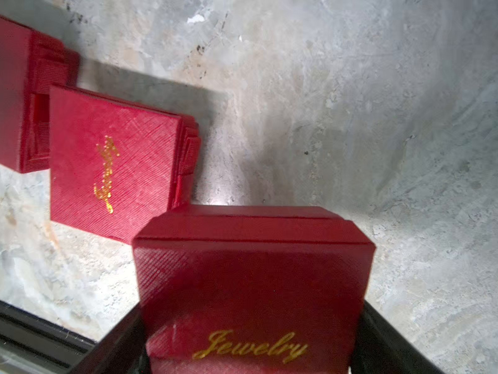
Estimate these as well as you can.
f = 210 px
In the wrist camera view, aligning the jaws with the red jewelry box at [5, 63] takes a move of 15 cm left and 9 cm up.
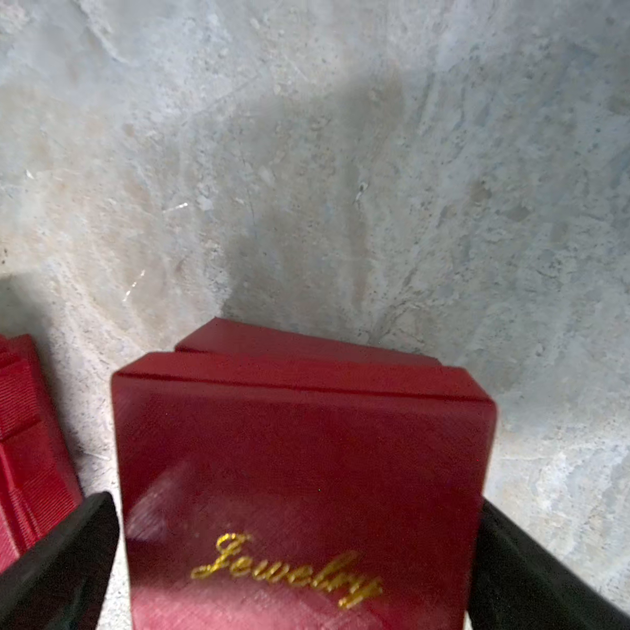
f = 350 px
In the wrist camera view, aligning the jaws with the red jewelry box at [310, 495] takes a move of 1 cm right and 2 cm up.
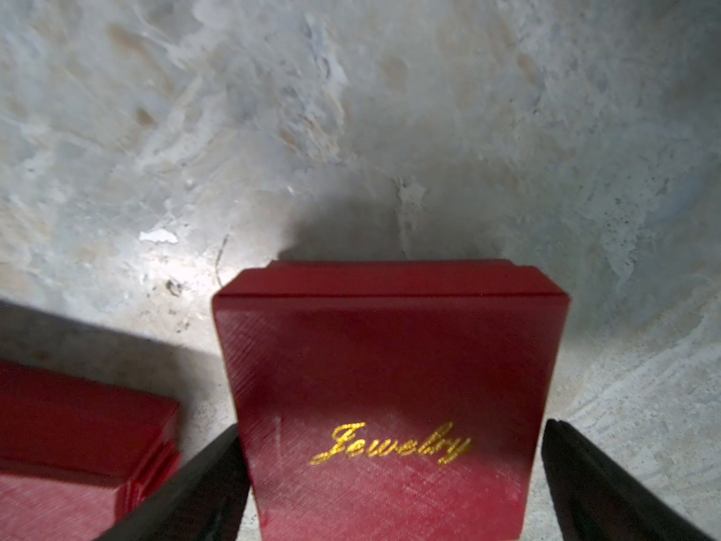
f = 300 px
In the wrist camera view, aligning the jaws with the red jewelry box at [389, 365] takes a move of 0 cm left and 3 cm up.
